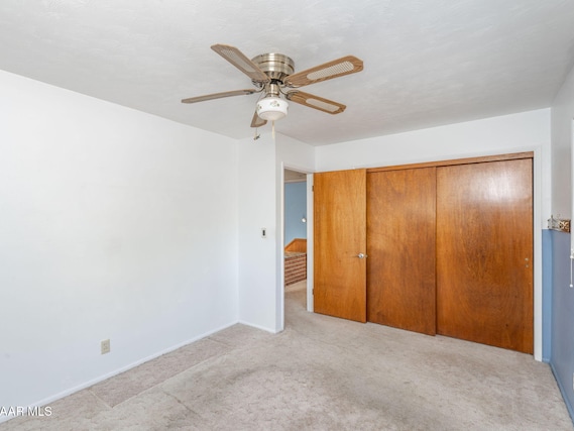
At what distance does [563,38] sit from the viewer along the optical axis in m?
1.74

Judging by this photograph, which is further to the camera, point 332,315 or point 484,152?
point 332,315

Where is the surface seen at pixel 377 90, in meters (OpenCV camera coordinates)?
(0.69, -0.96, 2.37)

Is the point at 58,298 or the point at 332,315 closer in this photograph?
the point at 58,298

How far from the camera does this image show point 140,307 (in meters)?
2.78

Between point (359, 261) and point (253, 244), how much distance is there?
135 centimetres

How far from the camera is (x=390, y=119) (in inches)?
122

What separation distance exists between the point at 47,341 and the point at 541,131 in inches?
177

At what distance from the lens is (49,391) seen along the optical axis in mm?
2174

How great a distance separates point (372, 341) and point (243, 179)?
93.0 inches

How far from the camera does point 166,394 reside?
2301 millimetres

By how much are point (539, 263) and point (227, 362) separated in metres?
3.03

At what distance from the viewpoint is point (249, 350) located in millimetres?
3053

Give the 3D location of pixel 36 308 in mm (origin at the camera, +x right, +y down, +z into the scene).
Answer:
(-1801, 668, 2123)

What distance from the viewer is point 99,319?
8.11 ft

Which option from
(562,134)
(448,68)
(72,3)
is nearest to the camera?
(72,3)

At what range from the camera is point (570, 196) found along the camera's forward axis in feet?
7.15

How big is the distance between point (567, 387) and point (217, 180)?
138 inches

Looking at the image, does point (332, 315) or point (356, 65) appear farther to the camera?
point (332, 315)

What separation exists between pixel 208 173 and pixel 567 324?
3403mm

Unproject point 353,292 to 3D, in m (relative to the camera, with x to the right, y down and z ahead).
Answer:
(0.84, 0.98, 3.93)

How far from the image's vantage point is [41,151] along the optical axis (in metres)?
2.15

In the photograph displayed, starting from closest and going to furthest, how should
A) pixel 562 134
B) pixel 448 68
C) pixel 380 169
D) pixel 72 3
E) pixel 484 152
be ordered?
pixel 72 3
pixel 448 68
pixel 562 134
pixel 484 152
pixel 380 169
